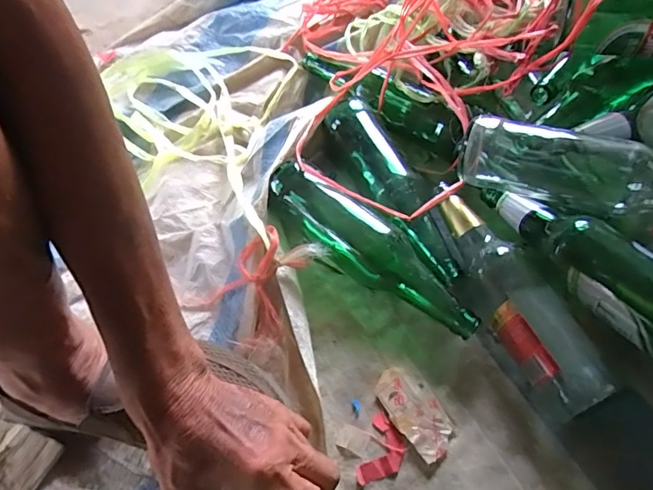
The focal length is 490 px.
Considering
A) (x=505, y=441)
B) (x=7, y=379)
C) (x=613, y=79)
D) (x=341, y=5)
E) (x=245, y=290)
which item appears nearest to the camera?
(x=7, y=379)

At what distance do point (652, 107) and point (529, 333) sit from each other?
0.763 feet

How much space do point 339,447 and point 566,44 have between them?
18.21 inches

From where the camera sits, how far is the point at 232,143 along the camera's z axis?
2.129 ft

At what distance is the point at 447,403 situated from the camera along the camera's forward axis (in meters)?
0.439

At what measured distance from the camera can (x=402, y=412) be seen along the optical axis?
1.410 feet

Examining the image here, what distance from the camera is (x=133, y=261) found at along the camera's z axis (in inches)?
12.21

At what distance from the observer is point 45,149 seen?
274mm

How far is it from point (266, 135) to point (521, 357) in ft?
1.287

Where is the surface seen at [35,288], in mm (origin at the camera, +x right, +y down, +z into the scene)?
(-177, 26, 314)

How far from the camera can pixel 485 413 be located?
439mm

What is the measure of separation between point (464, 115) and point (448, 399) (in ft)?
1.038

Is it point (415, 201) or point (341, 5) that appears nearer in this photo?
point (415, 201)

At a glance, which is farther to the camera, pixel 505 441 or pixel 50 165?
pixel 505 441

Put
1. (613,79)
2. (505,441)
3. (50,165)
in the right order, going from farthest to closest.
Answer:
(613,79) → (505,441) → (50,165)

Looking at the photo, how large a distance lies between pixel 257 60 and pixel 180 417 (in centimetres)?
58.6

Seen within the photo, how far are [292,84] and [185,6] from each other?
0.290 meters

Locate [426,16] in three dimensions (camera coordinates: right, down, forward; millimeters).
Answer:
(132, -301, 643)

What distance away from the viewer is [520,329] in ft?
1.374

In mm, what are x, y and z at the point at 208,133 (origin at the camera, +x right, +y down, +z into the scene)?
(-154, -147, 661)

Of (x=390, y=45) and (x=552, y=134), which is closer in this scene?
(x=552, y=134)

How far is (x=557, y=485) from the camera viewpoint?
402mm

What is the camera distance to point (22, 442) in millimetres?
445
